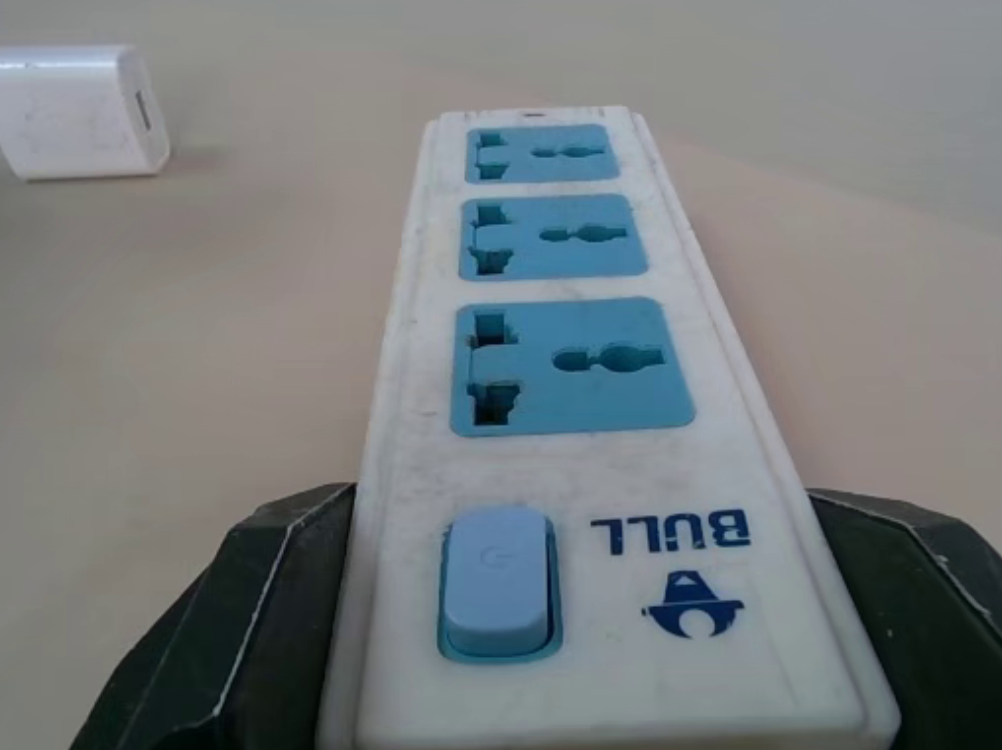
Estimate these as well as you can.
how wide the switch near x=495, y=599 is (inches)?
About 0.4 inches.
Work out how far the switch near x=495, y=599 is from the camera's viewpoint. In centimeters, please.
About 7.6 centimeters.
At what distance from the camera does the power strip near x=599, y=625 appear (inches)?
About 3.1 inches.
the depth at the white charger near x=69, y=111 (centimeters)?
About 20.8 centimeters.
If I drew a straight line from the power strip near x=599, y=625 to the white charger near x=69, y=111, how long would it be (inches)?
About 8.4 inches.
